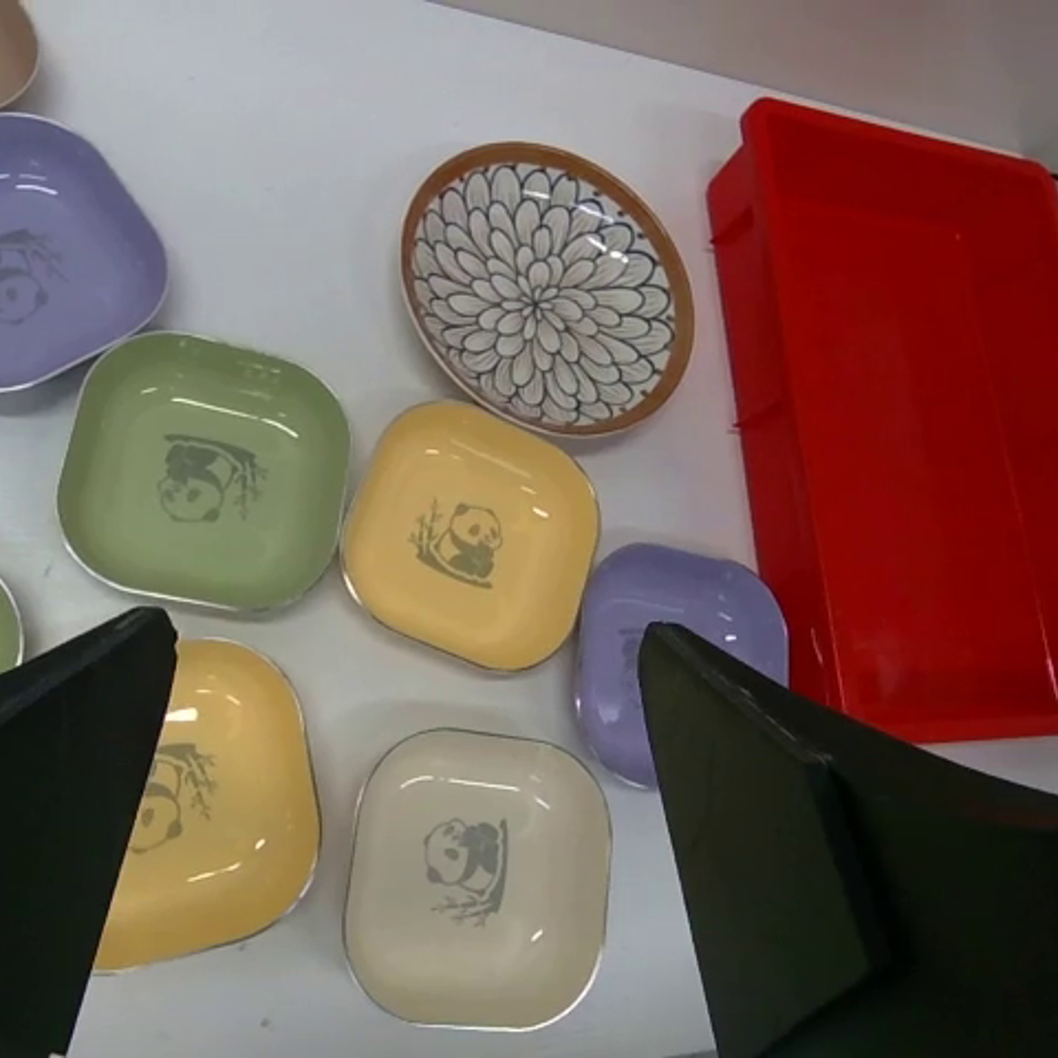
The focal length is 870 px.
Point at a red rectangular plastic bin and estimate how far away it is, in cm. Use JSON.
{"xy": [948, 541], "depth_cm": 64.5}
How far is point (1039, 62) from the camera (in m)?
0.695
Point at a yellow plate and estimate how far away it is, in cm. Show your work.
Position in the image: (472, 519)
Edge pixels: (362, 488), (584, 581)
Size in pixels = sqrt((584 - 362)^2 + (581 - 488)^2) = 241 px
Real size: about 14.0 cm
Distance from the camera = focal length * real size / size in pixels = 870 * 14.0 / 241 = 50.5 cm
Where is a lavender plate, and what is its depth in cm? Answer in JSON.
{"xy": [3, 252], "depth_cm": 47.1}
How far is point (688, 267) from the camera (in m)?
0.630
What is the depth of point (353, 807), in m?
0.463
